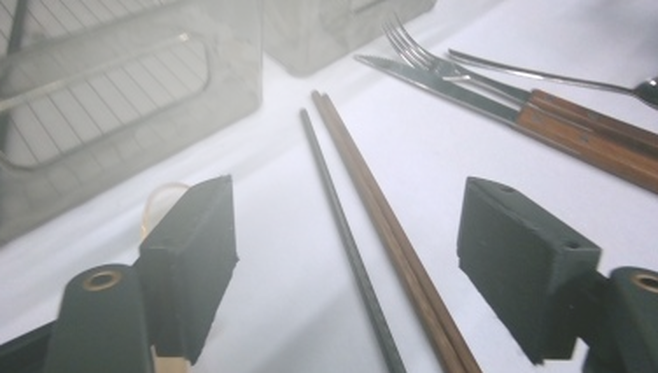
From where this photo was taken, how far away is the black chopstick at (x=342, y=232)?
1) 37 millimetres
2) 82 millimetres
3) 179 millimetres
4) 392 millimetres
3
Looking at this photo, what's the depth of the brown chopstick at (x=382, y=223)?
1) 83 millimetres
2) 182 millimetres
2
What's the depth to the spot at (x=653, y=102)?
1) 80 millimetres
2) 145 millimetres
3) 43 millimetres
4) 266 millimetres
4
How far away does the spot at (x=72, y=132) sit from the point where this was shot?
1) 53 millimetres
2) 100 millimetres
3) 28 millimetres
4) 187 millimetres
4
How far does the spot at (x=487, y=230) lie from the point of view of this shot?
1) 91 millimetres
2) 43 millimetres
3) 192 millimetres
1
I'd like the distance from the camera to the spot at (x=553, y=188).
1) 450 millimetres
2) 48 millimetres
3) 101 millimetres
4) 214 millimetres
4
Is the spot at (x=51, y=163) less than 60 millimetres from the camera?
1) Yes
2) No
2
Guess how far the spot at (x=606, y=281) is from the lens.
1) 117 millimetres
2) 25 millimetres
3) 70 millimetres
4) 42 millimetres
3
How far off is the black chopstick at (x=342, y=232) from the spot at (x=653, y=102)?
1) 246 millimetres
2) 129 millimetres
1
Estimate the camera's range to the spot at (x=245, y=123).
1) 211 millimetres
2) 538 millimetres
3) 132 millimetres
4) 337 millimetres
1
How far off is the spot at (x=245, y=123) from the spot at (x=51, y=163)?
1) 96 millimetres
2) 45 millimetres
1
